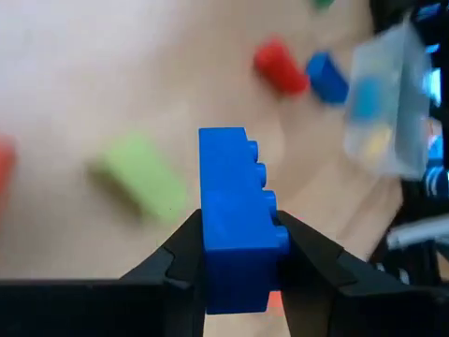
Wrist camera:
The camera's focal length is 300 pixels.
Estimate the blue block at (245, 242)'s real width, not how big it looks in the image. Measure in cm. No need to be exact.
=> roughly 2 cm
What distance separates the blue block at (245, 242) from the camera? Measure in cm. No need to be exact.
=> The blue block at (245, 242) sits about 8 cm away.
